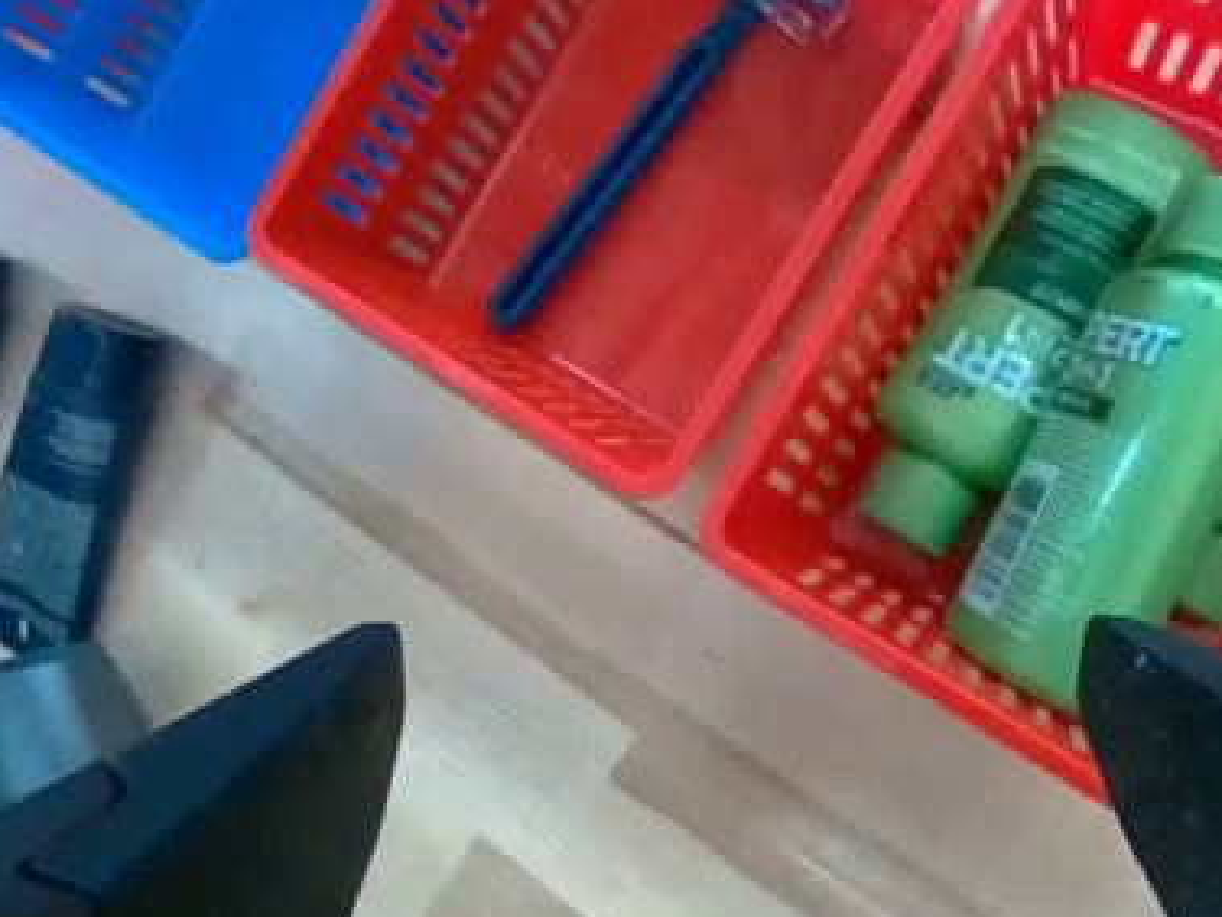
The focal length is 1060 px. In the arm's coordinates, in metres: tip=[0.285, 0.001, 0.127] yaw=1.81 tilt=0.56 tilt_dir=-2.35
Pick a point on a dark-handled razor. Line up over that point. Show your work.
Dark-handled razor: pixel (641, 131)
Spot straight below the gripper: (872, 655)
Gap right in the picture ≈ -0.059 m
Gap up in the picture ≈ 0.125 m
Picture right, in the arm's axes = (cos(yaw), sin(yaw)) = (cos(1.81), sin(1.81)) = (-0.237, 0.972)
Picture up, in the arm's axes = (-sin(yaw), cos(yaw)) = (-0.972, -0.237)
Move = gap right × picture right + gap up × picture up = -0.059 × (-0.237, 0.972) + 0.125 × (-0.972, -0.237) = (-0.108, -0.087) m
Target = tip + move = (0.285, 0.001) + (-0.108, -0.087) = (0.177, -0.086) m
Distance to move = √((-0.108)² + (-0.087)²) = 0.139 m
Lined up before the move (within 0.02 m)? 0.139 ≥ 0.02, so no
